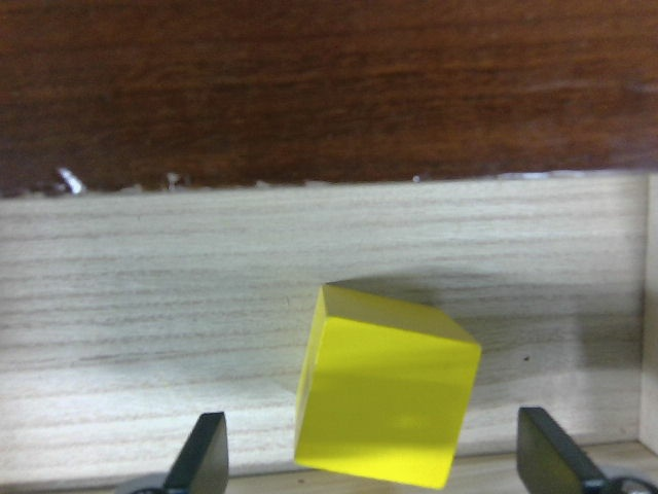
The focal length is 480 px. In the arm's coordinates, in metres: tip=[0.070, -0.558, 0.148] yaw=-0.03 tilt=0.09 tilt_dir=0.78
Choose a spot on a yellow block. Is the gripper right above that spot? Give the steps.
Yellow block: pixel (389, 371)
Spot straight below the gripper: (368, 420)
Error right in the image ≈ 0.005 m
Error up in the image ≈ 0.021 m
Image right, in the arm's axes = (cos(yaw), sin(yaw)) = (cos(-0.03), sin(-0.03)) = (1.000, -0.030)
Image up, in the arm's axes = (-sin(yaw), cos(yaw)) = (0.030, 1.000)
Move = error right × image right + error up × image up = 0.005 × (1.000, -0.030) + 0.021 × (0.030, 1.000) = (0.006, 0.021) m
Target = tip + move = (0.070, -0.558) + (0.006, 0.021) = (0.076, -0.537) m
Distance to move = √(0.006² + 0.021²) = 0.022 m
Lined up (within 0.02 m)? 0.022 ≥ 0.02, so no
